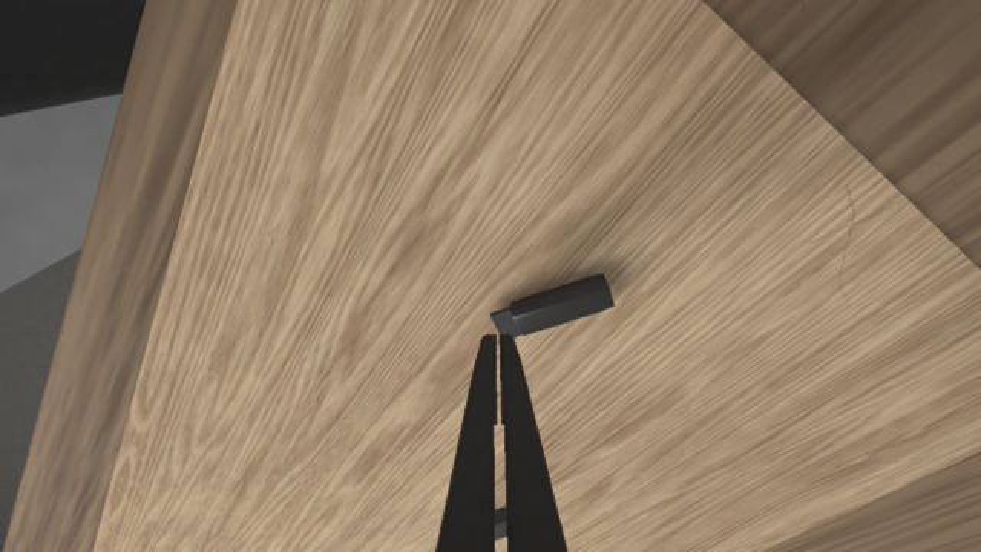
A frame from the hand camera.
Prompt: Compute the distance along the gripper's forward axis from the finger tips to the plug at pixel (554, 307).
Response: Roughly 0.009 meters

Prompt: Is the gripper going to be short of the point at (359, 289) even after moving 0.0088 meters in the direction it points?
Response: Yes

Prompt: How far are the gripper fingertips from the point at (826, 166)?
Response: Roughly 0.128 meters

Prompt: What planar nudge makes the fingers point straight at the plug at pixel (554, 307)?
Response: Right: 0.022 meters; up: 0.008 meters

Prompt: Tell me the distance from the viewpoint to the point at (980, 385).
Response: Roughly 0.190 meters

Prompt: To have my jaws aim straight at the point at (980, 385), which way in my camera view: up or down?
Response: Down

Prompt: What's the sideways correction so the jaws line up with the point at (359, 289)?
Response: Left: 0.057 meters

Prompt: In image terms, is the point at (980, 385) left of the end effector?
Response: No

